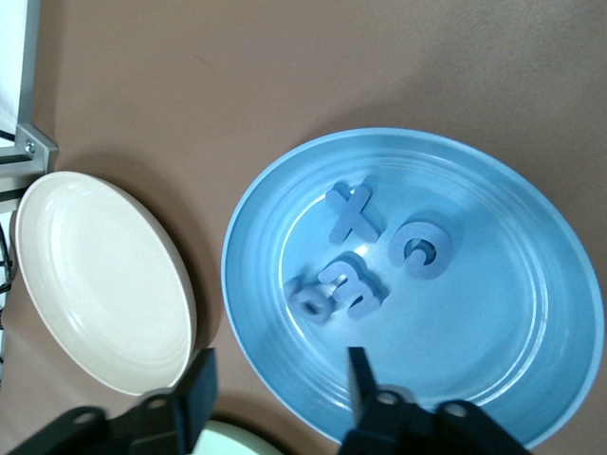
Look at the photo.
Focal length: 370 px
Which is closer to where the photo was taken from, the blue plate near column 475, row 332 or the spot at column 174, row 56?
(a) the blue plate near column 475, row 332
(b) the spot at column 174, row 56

(a) the blue plate near column 475, row 332

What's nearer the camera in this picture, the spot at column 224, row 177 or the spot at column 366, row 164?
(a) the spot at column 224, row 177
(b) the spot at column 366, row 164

(b) the spot at column 366, row 164

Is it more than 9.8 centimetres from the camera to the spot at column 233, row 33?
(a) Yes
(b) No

(a) Yes

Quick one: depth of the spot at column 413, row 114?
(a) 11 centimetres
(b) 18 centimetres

(b) 18 centimetres

